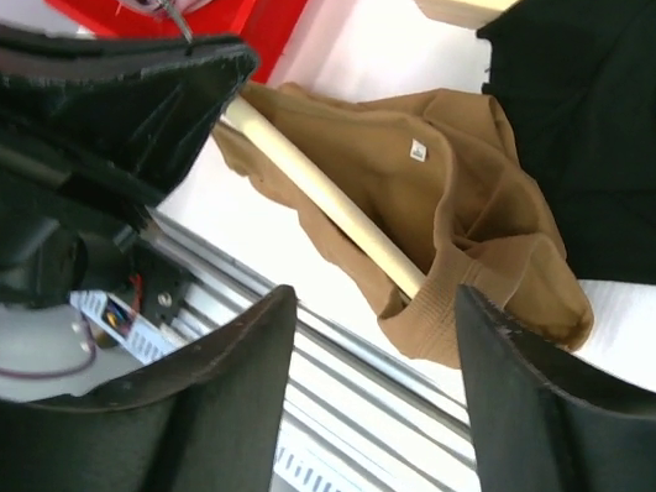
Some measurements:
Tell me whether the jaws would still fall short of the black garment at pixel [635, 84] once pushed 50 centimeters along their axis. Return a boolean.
False
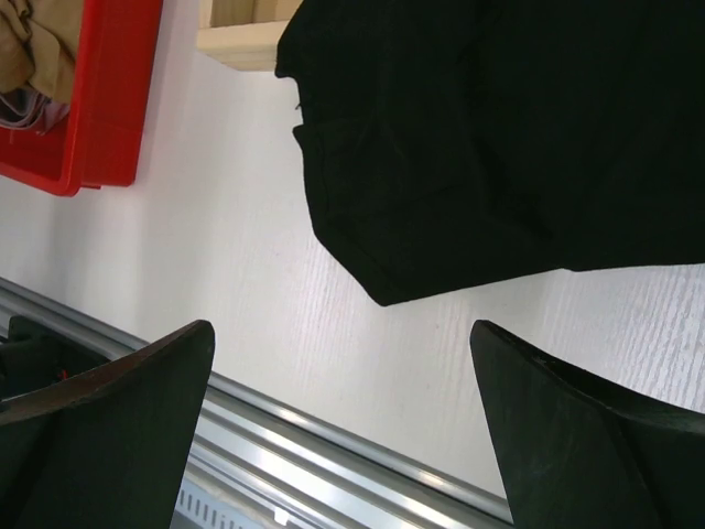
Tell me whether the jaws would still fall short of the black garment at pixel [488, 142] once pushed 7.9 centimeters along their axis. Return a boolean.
True
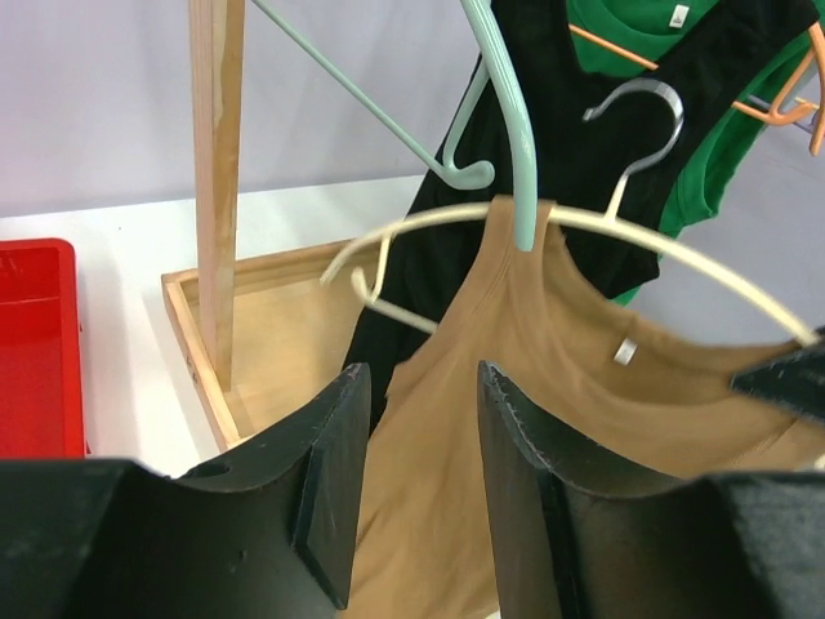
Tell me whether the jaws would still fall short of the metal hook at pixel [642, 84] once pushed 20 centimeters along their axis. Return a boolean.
True
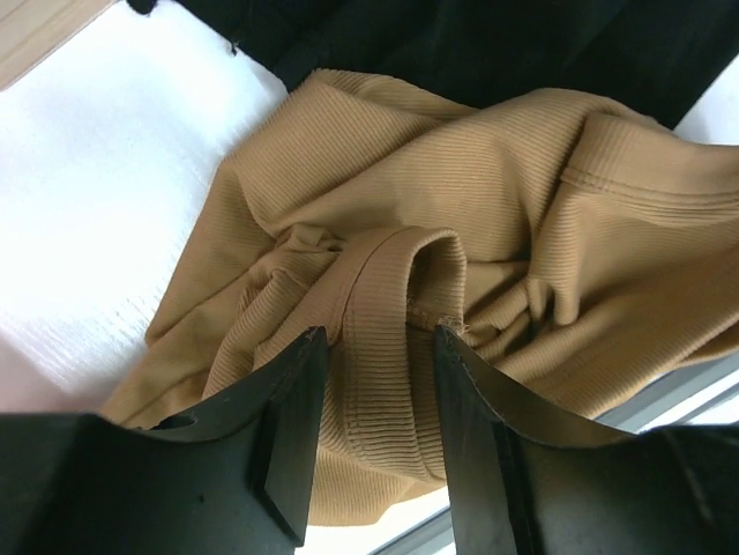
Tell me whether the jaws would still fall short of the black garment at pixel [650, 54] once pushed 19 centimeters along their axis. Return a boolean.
False
